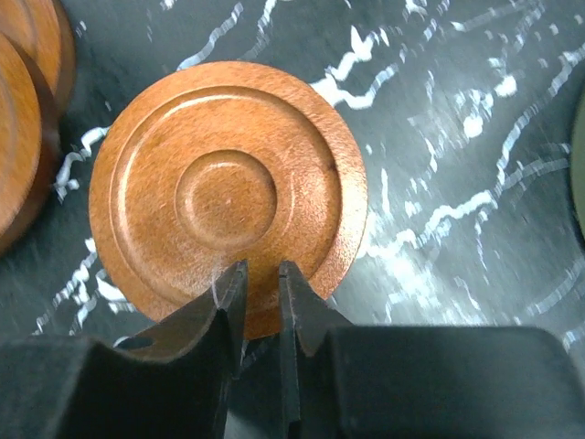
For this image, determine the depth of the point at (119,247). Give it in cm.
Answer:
It's about 15.2 centimetres away.
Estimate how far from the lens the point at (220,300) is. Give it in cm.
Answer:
Estimated at 10.2 centimetres.
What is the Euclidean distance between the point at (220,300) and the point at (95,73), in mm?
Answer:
About 127 millimetres, straight-line.
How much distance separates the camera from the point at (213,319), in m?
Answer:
Depth: 0.088 metres.
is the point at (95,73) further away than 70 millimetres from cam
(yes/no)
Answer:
Yes.
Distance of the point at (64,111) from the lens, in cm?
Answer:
About 16.7 centimetres.
